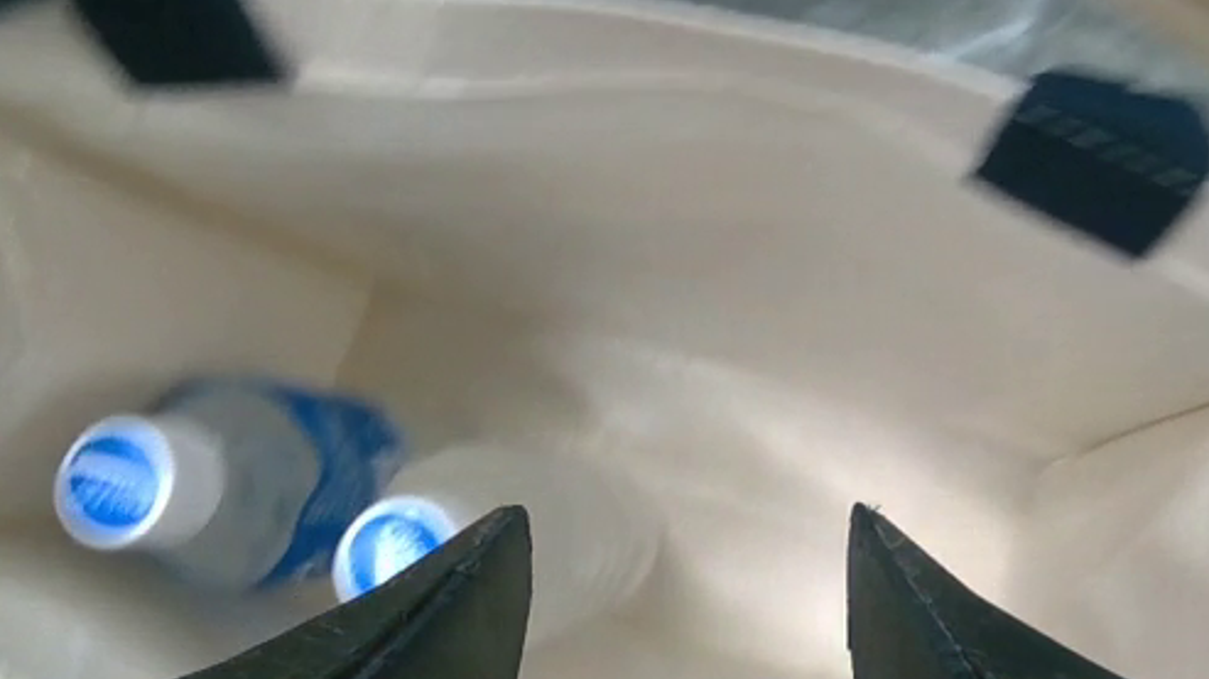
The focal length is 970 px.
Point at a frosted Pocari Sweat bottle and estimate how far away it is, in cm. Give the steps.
Position in the image: (244, 476)
Edge pixels: (204, 585), (247, 381)
Span in pixels = sqrt((247 - 204)^2 + (585 - 381)^2) = 208 px
Physical span ≈ 5.8 cm
Depth = focal length * physical span / span in pixels = 970 * 5.8 / 208 = 27.0 cm
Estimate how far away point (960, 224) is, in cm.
21.9
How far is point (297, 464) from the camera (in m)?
0.270
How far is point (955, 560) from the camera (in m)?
0.407
